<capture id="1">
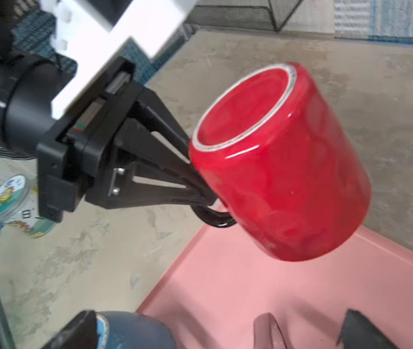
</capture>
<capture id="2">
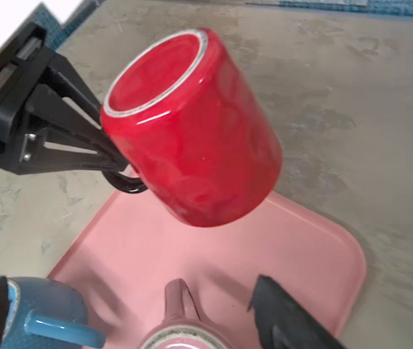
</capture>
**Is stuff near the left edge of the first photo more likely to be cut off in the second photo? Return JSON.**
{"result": "yes"}

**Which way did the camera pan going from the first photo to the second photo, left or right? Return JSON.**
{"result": "right"}

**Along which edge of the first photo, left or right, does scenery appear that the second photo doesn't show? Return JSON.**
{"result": "left"}

